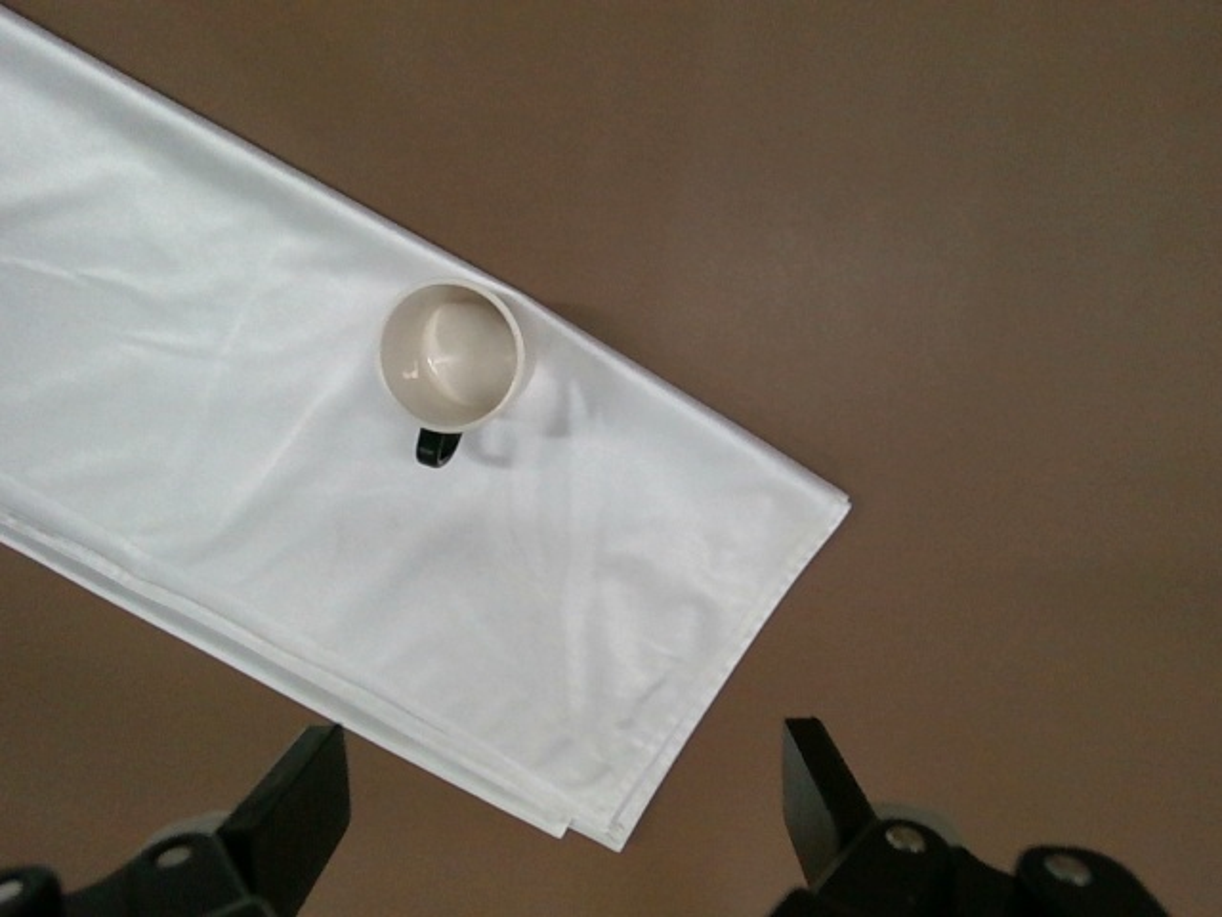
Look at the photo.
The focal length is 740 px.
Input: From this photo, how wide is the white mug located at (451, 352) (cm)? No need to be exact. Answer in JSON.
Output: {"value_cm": 10}
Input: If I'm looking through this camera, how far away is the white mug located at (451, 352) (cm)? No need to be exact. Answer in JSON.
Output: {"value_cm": 54}
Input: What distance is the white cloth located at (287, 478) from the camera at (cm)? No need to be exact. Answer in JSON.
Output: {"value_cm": 55}
